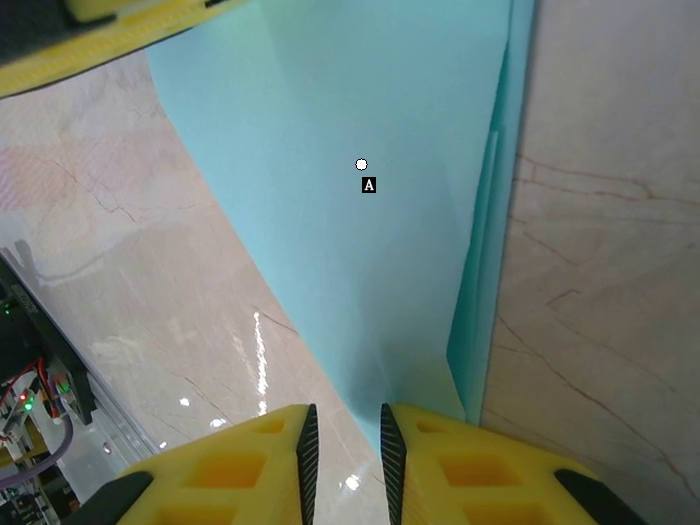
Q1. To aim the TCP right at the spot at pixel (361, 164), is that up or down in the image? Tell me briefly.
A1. Up, in the camera frame.

